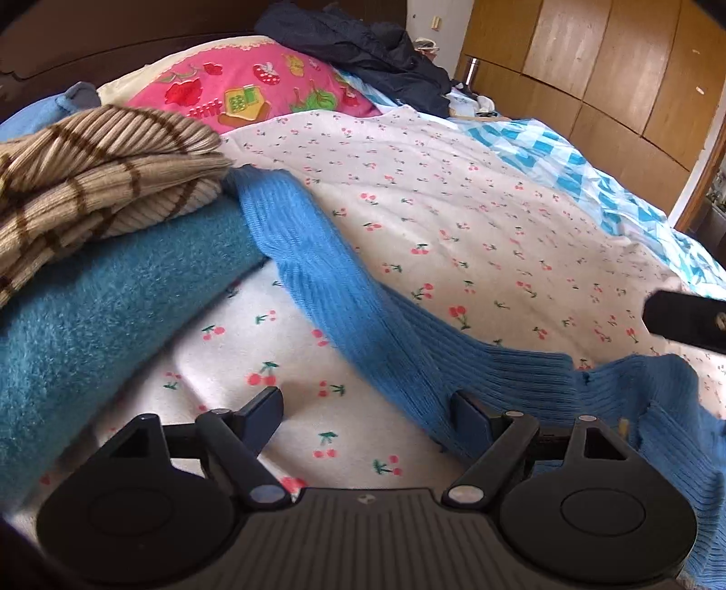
point <115, 200> vs point <403, 117> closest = point <115, 200>
camera range to point <267, 95> = 378 mm
farther target (point <417, 330>, point <166, 449>) = point <417, 330>
